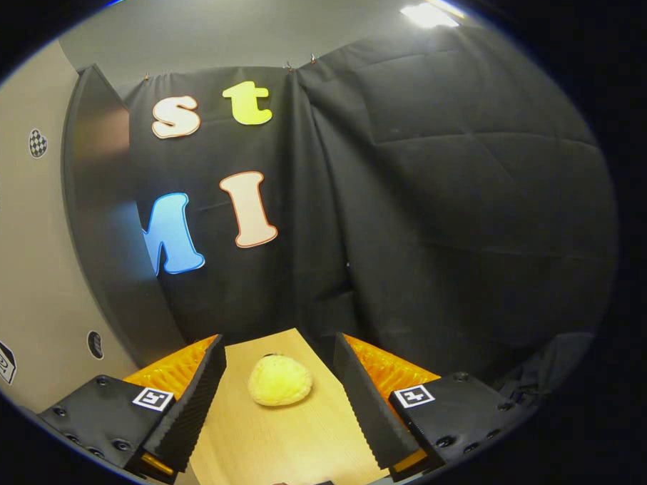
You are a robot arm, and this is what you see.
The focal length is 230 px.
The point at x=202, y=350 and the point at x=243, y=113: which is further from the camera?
Farther: the point at x=243, y=113

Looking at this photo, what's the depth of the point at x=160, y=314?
I'd estimate 420 millimetres.

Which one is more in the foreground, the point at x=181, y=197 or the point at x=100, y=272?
The nearer one is the point at x=100, y=272.

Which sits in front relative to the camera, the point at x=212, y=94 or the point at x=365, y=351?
The point at x=365, y=351 sits closer.

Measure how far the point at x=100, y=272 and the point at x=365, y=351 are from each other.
354 millimetres

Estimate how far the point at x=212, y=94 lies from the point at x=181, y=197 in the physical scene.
Looks like 550 millimetres.

